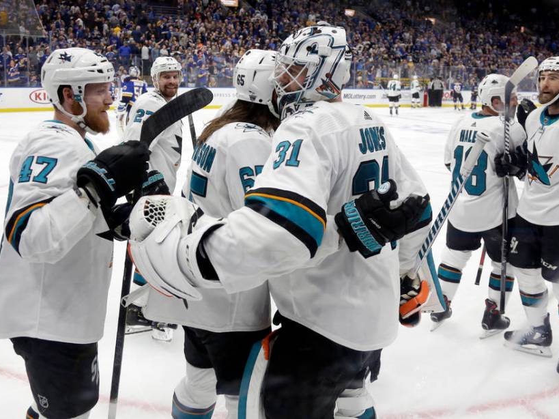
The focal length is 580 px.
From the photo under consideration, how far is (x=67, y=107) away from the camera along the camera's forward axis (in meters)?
1.89

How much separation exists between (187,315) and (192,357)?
0.34 meters

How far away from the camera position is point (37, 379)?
1749 millimetres

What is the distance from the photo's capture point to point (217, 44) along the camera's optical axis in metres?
20.2

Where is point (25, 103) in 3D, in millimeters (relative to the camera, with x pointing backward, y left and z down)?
(-13907, 6017, -2517)

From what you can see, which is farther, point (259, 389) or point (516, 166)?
point (516, 166)

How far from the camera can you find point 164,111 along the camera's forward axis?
5.56 feet

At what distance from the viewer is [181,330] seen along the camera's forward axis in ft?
11.4

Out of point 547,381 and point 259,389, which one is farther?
point 547,381

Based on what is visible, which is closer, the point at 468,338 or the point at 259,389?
the point at 259,389

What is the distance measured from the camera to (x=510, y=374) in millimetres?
3012

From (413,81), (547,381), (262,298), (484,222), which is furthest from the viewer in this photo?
(413,81)

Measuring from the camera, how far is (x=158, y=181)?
1.72 meters

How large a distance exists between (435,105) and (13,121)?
14.0m

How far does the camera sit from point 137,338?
3.34m

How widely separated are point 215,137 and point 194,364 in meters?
0.84

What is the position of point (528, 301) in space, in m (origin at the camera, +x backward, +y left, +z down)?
(-3.28, -1.43, 0.53)

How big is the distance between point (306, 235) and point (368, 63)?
62.7 ft

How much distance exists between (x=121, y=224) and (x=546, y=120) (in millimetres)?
2540

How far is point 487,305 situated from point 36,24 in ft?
47.5

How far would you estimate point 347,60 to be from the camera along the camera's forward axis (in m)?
1.55

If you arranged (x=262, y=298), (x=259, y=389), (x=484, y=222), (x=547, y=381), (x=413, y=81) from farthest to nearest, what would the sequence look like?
1. (x=413, y=81)
2. (x=484, y=222)
3. (x=547, y=381)
4. (x=262, y=298)
5. (x=259, y=389)

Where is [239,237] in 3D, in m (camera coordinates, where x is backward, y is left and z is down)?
(-1.10, 0.08, 0.05)
